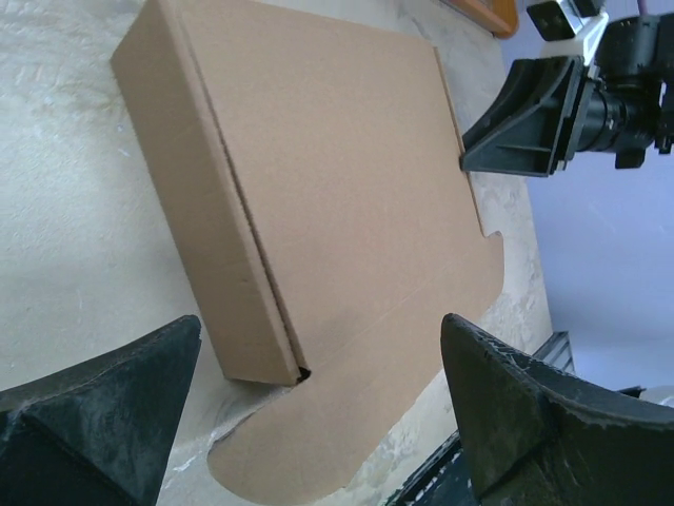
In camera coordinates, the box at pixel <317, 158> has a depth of 21.9 cm.
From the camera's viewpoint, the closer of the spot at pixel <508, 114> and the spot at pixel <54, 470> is the spot at pixel <54, 470>.
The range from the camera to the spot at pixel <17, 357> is 16.6 cm.
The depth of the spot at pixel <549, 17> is 35.4 cm.
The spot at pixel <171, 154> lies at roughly 19.9 cm from the camera.
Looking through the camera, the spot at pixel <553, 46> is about 36.9 cm away.
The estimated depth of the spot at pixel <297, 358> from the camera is 19.3 cm.
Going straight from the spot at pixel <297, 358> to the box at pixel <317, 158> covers 10.4 cm.
